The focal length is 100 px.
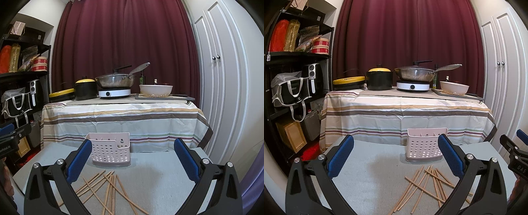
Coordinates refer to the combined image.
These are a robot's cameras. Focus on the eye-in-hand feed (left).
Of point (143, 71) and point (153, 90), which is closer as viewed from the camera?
point (153, 90)

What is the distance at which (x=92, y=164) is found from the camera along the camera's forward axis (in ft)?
1.322

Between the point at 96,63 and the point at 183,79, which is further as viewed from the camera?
the point at 96,63

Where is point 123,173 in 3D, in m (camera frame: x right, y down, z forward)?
(-0.038, 0.256, 0.362)

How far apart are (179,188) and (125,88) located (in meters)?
0.659

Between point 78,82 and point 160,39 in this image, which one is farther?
point 160,39

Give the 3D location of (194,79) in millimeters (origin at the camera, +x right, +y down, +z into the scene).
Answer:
(586, -310, 802)

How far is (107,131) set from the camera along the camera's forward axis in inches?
23.19

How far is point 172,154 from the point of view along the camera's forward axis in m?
0.457

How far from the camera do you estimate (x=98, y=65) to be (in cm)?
100.4

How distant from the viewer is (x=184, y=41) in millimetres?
716

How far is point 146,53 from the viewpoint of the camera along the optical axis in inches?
36.51

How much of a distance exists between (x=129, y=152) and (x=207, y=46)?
3.713 ft

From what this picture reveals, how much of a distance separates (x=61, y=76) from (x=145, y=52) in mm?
1052

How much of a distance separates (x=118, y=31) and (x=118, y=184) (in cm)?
129.6

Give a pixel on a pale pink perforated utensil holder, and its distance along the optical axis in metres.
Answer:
(110, 151), 0.383 metres

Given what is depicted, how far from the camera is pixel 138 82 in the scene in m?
0.998

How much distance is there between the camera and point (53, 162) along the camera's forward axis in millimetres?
365
